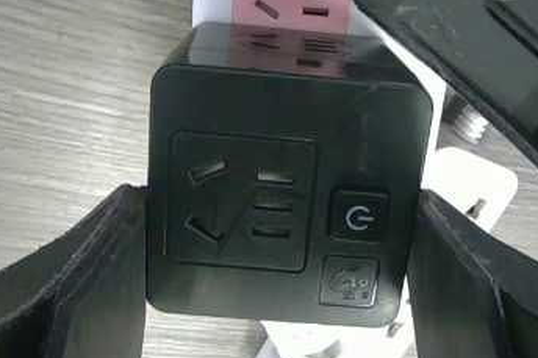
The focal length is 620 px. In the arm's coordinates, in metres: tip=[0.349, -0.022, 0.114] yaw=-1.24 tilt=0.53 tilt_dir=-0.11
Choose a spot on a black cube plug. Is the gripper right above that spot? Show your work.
Black cube plug: at (290, 133)
Spot straight below the gripper: (280, 195)
Gap right in the image ~ -0.001 m
Gap up in the image ~ 0.024 m
Image right, in the arm's axes = (cos(yaw), sin(yaw)) = (cos(-1.24), sin(-1.24)) = (0.325, -0.946)
Image up, in the arm's axes = (-sin(yaw), cos(yaw)) = (0.946, 0.325)
Move = gap right * image right + gap up * image up = -0.001 * (0.325, -0.946) + 0.024 * (0.946, 0.325) = (0.022, 0.009) m
New position = tip + move = (0.349, -0.022) + (0.022, 0.009) = (0.371, -0.013) m
Length of the move = sqrt(0.022**2 + 0.009**2) = 0.024 m
Lined up (within 0.02 m)? 0.024 >= 0.02, so no
